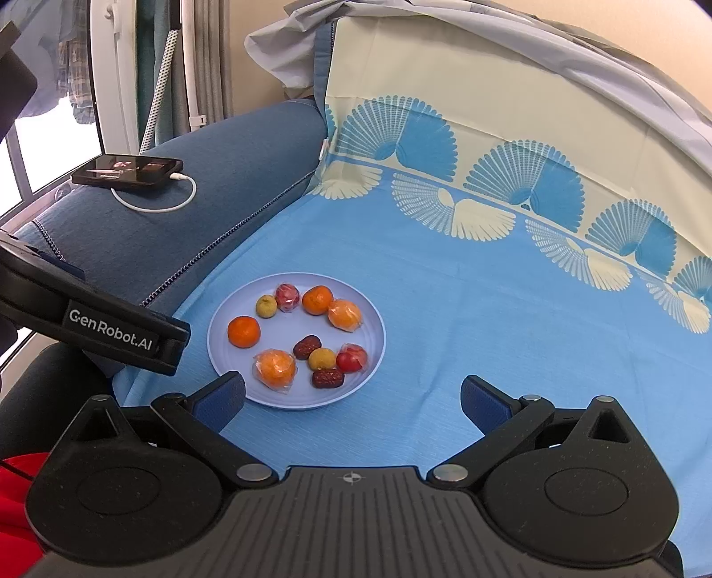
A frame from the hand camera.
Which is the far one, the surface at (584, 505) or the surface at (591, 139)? The surface at (591, 139).
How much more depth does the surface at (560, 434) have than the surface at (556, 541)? I'd say 1.7 inches.
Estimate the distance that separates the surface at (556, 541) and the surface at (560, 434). roughly 2.1 inches
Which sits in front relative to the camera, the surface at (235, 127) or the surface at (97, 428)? Looks like the surface at (97, 428).
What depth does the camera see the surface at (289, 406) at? 11.8 inches or so.
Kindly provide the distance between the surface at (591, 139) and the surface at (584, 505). It's about 29.0 inches.
